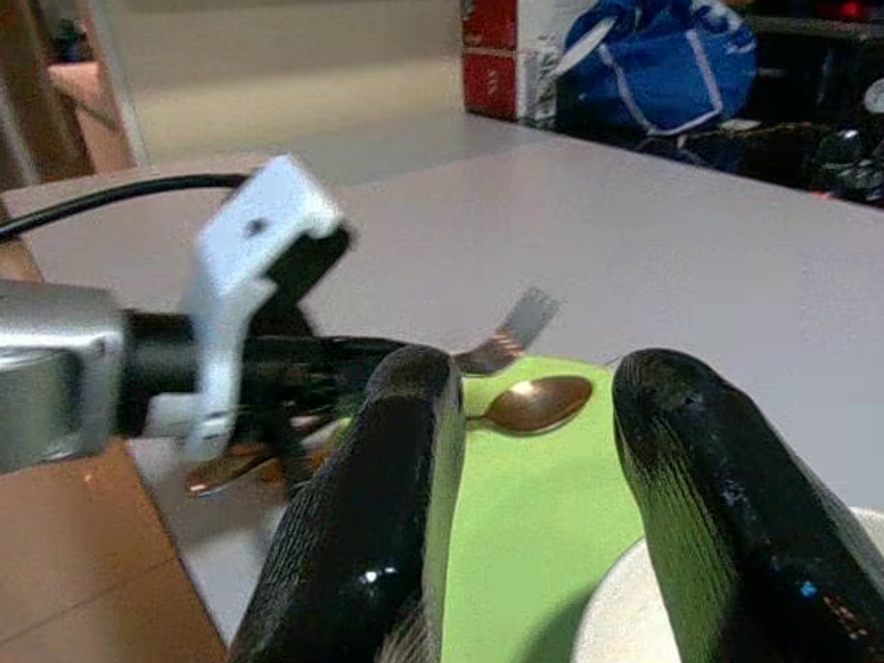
What distance separates the bronze-coloured spoon from the camera, in meters?
Answer:
roughly 0.362 meters
I'd like the real length of the bronze-coloured spoon, please. Use meters.
Answer:
roughly 0.063 meters
